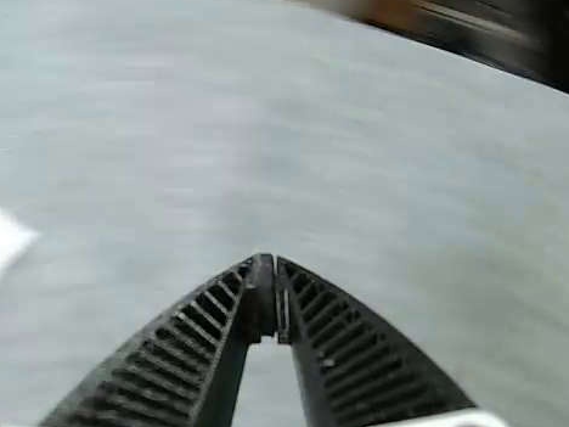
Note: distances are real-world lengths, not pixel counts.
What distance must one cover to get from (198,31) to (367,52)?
0.12 meters

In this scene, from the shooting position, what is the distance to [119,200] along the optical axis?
0.34 metres

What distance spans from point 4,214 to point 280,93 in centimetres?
18.4

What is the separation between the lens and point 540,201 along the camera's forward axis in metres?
0.35

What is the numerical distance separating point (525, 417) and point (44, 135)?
324mm

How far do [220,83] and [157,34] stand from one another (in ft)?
0.19

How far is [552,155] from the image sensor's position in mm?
357

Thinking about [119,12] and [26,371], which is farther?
[119,12]

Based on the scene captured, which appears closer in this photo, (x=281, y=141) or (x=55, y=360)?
(x=55, y=360)

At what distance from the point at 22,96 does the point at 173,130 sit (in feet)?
0.33

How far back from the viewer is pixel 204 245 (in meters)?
0.33

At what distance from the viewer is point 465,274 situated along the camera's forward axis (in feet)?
1.08

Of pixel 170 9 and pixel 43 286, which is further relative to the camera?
pixel 170 9

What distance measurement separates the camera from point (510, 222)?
34.1 cm

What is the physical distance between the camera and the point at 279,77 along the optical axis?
36.9cm

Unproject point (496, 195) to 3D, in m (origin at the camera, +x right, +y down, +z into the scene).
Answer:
(0.134, -0.012, 0.346)

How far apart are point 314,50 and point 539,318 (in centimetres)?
22.1

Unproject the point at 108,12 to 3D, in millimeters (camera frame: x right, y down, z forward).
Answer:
(-122, -140, 381)

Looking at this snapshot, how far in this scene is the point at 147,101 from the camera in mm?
359

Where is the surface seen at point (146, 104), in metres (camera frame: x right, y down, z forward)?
(-0.090, -0.071, 0.358)

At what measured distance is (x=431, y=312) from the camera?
320 mm
